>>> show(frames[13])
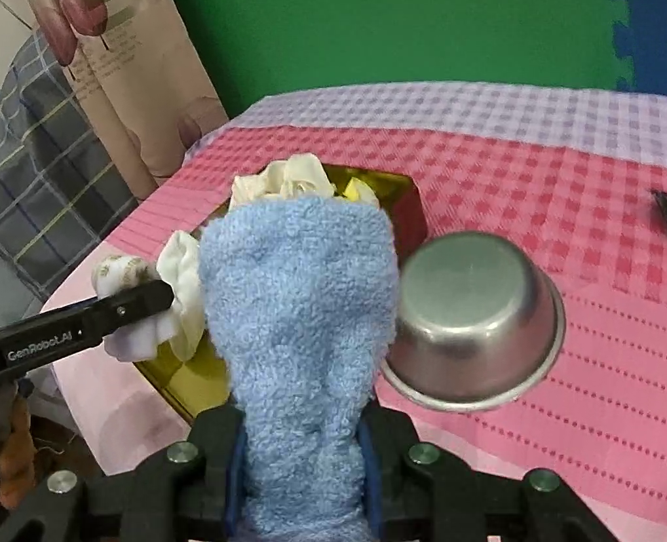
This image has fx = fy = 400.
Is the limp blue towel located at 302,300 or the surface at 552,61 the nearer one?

the limp blue towel located at 302,300

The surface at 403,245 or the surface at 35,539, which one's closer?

the surface at 35,539

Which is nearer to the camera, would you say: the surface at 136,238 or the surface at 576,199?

the surface at 576,199

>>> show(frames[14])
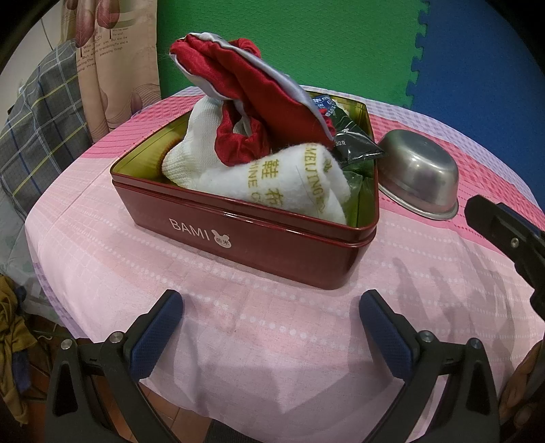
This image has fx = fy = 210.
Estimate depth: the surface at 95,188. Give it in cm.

~18.2 centimeters

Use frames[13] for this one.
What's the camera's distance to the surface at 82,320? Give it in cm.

~15.6 centimeters

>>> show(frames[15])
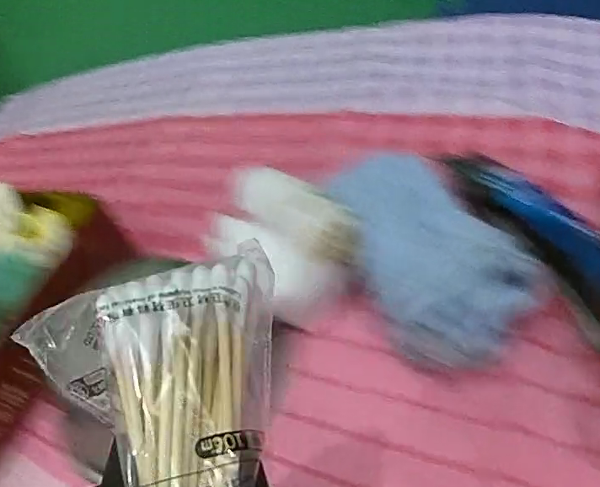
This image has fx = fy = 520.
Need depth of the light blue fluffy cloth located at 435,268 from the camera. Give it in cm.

~20.3 centimeters

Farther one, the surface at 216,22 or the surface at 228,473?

the surface at 216,22

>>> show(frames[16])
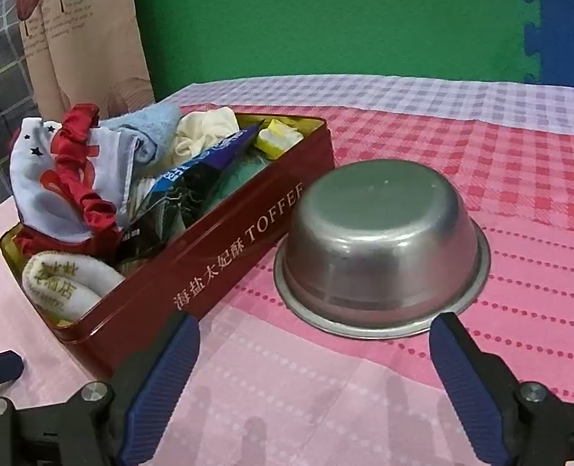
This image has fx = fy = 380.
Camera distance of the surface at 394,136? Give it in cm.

~33.7 centimeters

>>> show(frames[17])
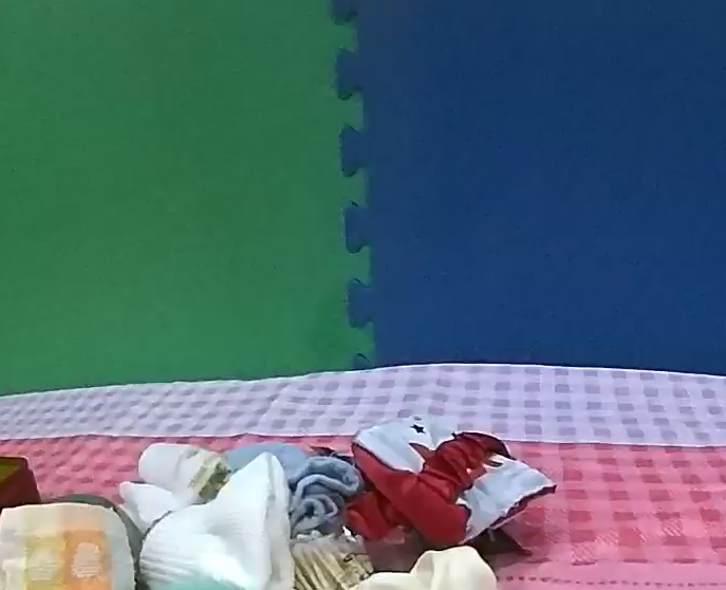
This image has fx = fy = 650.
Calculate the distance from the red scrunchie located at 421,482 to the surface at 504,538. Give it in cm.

~8.0 centimeters

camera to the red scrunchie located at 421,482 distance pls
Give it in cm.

~25.5 centimeters

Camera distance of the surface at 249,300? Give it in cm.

~66.8 centimeters

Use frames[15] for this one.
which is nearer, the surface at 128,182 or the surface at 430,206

the surface at 430,206

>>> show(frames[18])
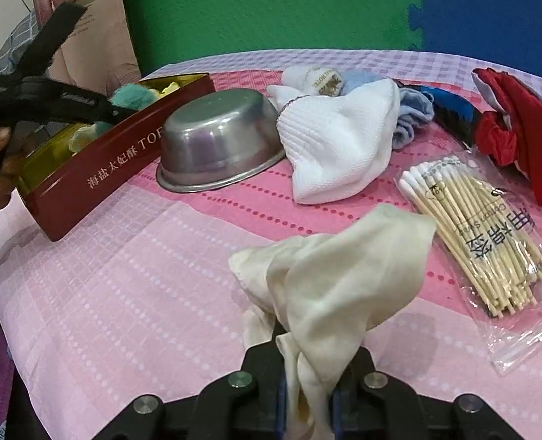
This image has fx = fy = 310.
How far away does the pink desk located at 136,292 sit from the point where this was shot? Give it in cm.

~16.1 centimeters

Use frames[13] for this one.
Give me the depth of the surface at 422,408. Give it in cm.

~22.5 centimeters

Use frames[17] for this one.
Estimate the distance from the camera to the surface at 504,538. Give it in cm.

~30.1 centimeters

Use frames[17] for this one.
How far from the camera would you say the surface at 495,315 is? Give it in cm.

~61.0 centimeters

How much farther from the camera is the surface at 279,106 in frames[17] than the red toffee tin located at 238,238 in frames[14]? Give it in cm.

52.6 centimeters

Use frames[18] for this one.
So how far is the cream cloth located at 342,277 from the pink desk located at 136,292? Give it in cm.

~13.0 centimeters

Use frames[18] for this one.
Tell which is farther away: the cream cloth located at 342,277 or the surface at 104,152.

the surface at 104,152

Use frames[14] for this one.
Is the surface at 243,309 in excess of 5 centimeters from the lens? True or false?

true

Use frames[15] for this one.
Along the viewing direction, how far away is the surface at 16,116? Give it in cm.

~60.8 centimeters

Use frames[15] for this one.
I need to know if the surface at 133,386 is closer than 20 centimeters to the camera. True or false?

true

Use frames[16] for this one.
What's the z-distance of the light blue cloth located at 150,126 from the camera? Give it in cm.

~25.2 centimeters

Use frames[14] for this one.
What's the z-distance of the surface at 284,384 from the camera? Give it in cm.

~8.3 centimeters

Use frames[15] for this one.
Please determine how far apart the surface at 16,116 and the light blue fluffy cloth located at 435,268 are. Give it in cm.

~61.8 centimeters

